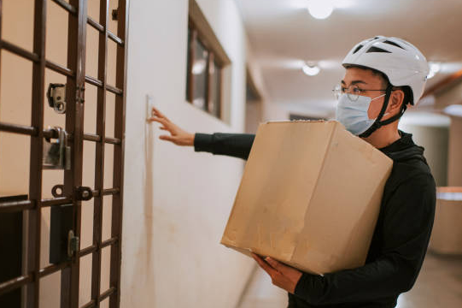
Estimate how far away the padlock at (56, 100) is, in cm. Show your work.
Opposite edges: (58, 83), (58, 113)
Real size ~ 6.5 cm
Size in the image = 113 - 83 = 30 px
Focal length ~ 380 px
Distance = focal length * real size / size in the image = 380 * 6.5 / 30 = 82.3 cm
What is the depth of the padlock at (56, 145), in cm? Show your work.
Opposite edges: (56, 126), (56, 169)
Real size ~ 8.9 cm
Size in the image = 169 - 126 = 43 px
Distance = focal length * real size / size in the image = 380 * 8.9 / 43 = 78.7 cm
